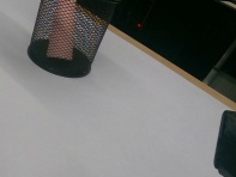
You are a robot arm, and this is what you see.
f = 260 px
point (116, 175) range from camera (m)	0.207
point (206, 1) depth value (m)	1.098
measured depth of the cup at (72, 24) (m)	0.271
